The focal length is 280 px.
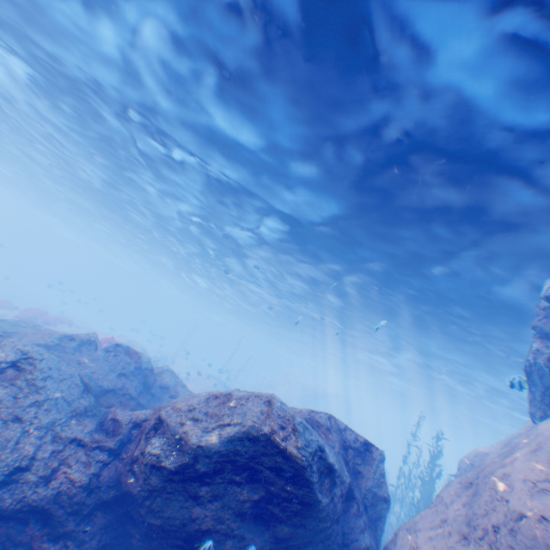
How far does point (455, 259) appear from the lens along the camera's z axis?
34.8 ft

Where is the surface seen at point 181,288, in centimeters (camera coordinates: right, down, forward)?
(-1763, 252, 5200)

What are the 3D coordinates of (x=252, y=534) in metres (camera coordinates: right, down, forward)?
(-0.46, 5.27, 5.60)

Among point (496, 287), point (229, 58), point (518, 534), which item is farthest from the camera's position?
point (496, 287)

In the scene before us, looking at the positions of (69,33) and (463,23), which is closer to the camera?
(463,23)

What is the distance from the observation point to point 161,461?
5480 mm

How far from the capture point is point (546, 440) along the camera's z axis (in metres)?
6.15

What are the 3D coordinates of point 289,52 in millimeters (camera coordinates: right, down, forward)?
(358, -5611, 6945)

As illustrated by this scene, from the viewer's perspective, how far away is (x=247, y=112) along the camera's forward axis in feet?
30.0

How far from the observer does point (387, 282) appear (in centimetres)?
1448

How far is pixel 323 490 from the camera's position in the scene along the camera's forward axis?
542 cm

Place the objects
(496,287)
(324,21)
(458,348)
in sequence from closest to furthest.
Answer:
(324,21)
(496,287)
(458,348)

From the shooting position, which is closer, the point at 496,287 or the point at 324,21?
the point at 324,21

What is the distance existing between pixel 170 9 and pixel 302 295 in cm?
1839

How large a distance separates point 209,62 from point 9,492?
11459mm

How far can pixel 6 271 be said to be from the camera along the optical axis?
55.6 metres

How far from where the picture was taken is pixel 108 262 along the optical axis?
74812 millimetres

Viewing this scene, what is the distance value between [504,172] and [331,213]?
5826 millimetres

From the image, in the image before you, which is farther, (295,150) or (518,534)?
(295,150)

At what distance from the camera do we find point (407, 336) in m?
19.7

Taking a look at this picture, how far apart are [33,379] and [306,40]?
34.9ft

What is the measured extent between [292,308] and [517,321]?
58.5 feet

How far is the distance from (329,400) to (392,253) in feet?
140
